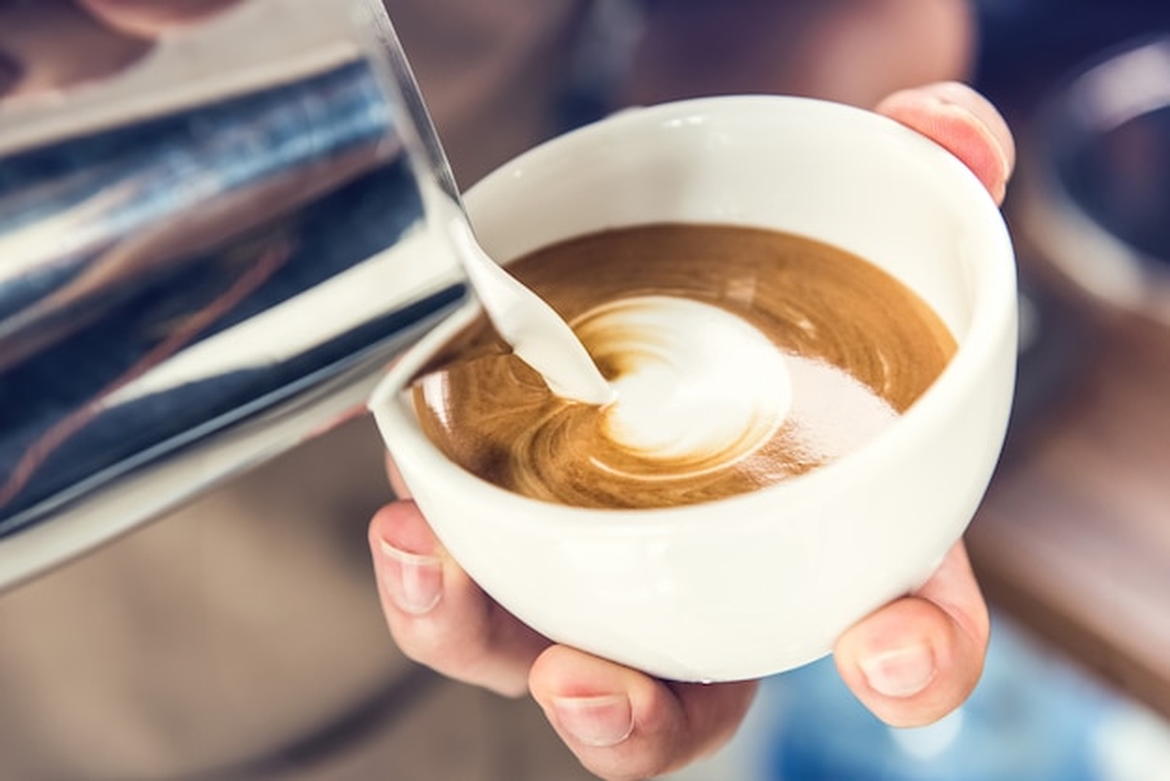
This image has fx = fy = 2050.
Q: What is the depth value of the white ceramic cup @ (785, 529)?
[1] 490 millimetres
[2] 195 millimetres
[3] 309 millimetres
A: 3
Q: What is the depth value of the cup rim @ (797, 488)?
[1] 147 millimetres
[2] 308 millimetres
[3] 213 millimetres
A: 2
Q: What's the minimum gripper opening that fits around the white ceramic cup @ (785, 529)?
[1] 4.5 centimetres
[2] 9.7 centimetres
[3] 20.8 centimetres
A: 2
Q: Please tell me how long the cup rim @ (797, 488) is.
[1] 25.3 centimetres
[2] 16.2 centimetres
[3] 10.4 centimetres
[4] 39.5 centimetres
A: 3
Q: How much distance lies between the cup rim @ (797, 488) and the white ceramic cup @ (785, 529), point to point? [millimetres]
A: 6 millimetres
